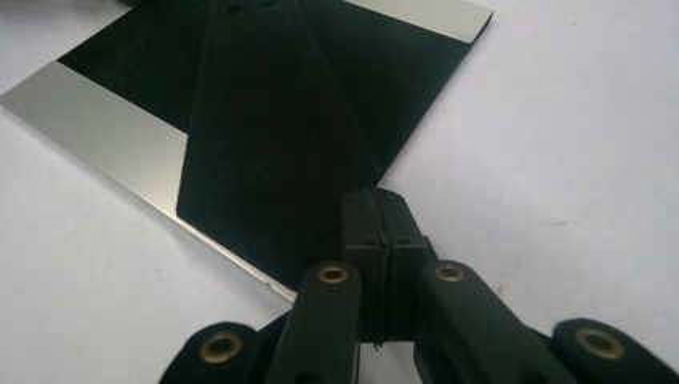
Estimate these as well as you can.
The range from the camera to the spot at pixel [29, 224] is 12.1 cm.
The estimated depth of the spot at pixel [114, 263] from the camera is 11.3 cm.
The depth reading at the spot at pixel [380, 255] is 7.3 cm.
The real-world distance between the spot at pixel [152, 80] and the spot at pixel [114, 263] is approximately 8.4 cm.
